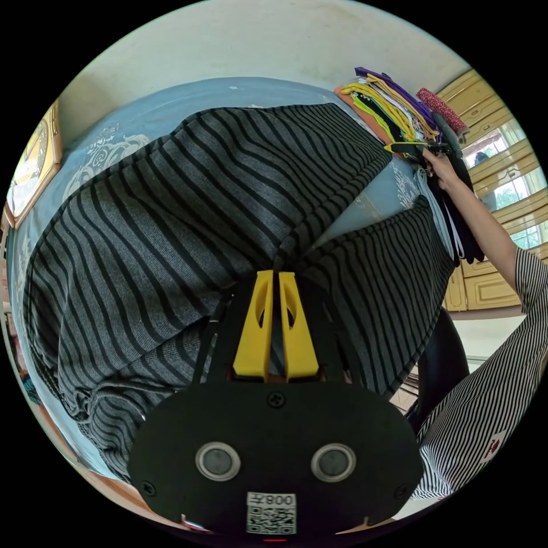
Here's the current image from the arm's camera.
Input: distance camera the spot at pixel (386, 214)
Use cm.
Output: 30 cm.
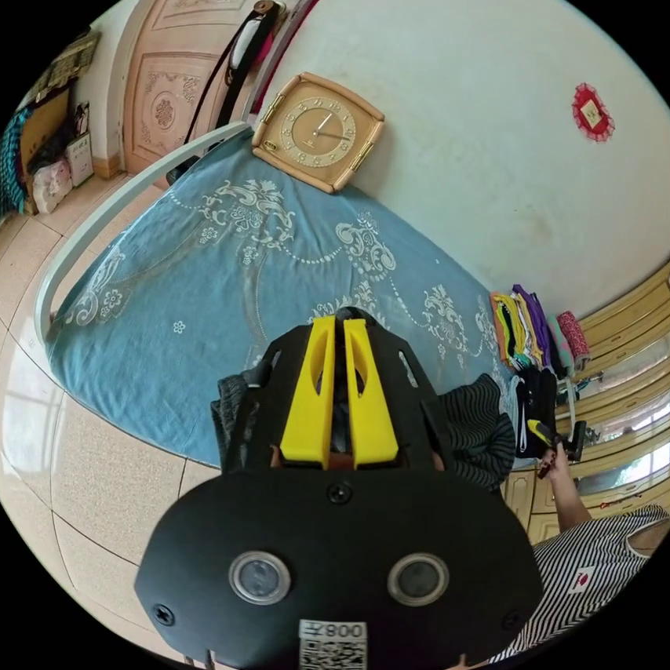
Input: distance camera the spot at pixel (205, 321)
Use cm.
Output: 36 cm.
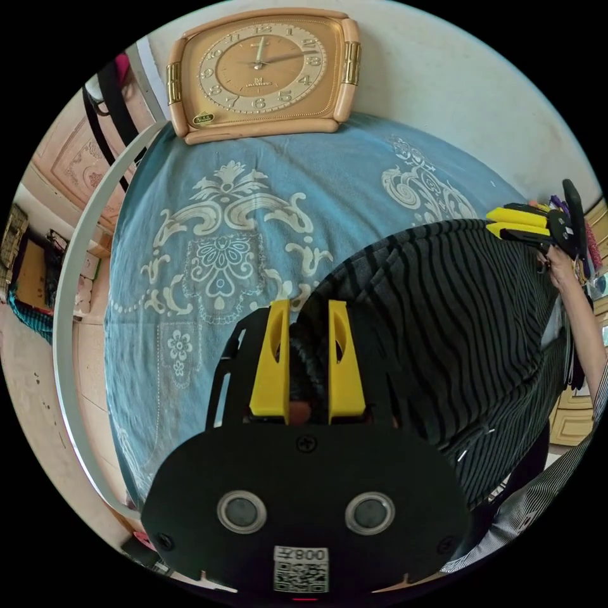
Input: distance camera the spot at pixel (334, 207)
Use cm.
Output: 22 cm.
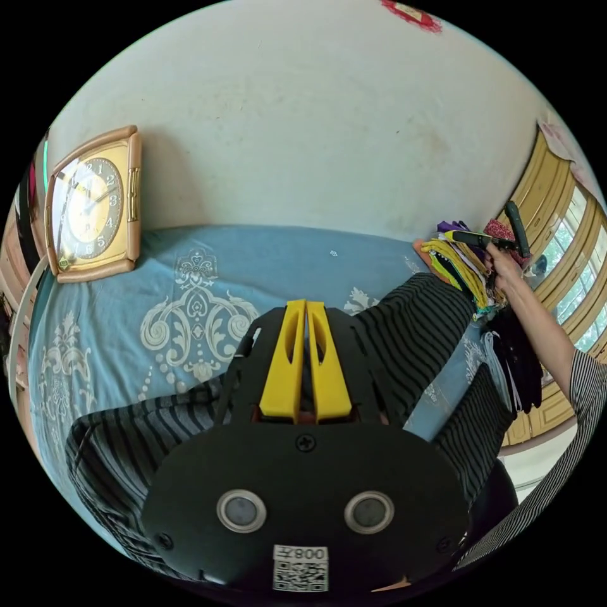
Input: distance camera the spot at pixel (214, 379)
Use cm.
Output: 23 cm.
